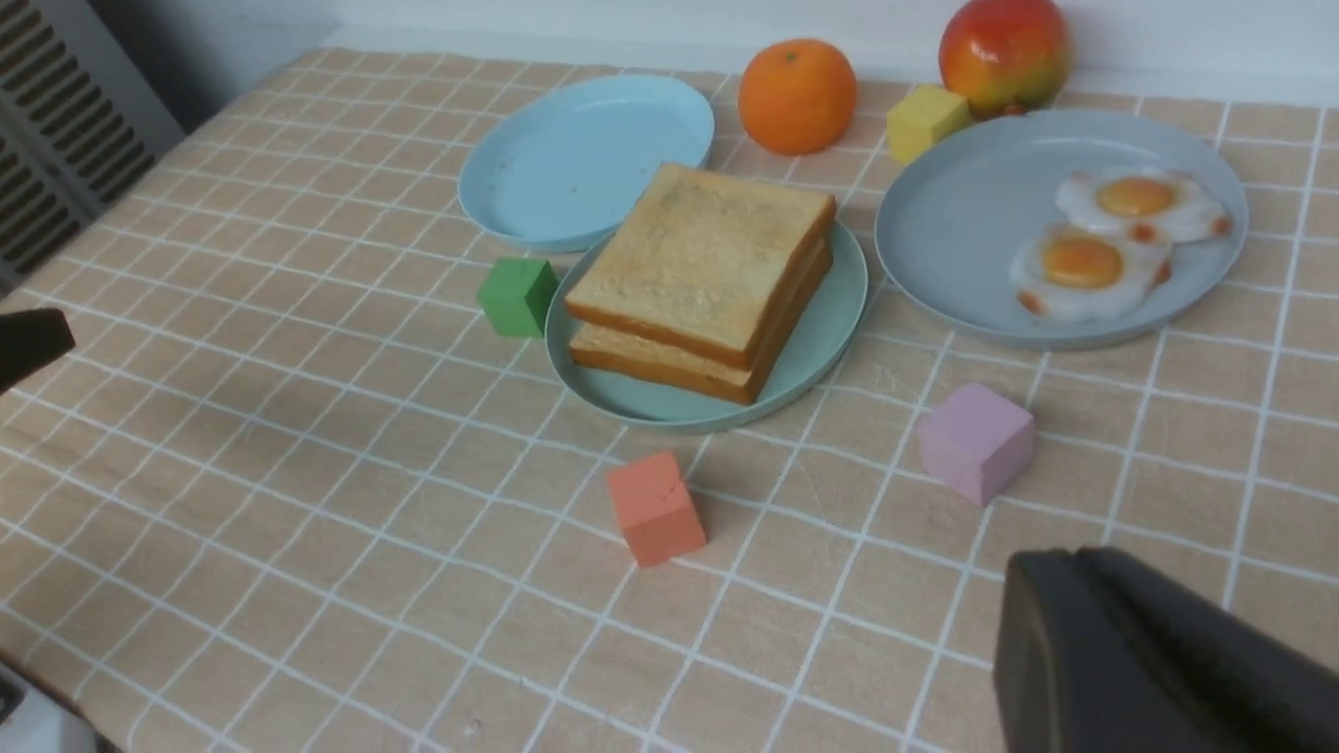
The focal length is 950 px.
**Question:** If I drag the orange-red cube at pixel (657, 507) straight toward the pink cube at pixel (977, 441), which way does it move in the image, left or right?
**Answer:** right

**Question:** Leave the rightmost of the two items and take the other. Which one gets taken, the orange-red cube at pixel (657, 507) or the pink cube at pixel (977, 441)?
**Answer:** the orange-red cube

